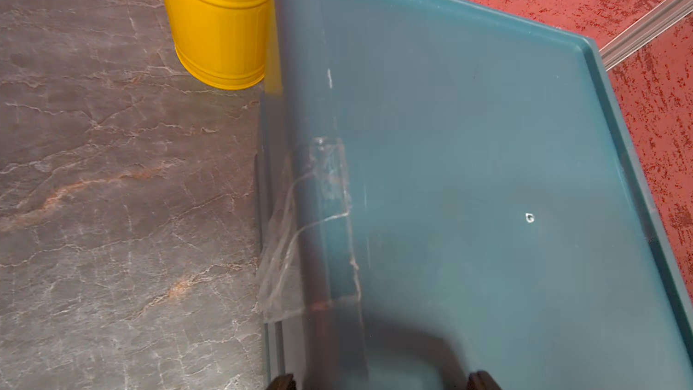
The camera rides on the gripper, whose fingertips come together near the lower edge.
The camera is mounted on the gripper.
1. I'm aiming for the yellow metal pen cup @ (216, 14): left or right from here?
left
2. How far does the hand have to reach forward to get level with the yellow metal pen cup @ (216, 14)? Report lengths in metres. Digits only.
0.222
3. How big a vertical shift, in the gripper frame, aims the gripper at the yellow metal pen cup @ (216, 14)? Report lengths in metres. Digits only. Count down as positive.
-0.108
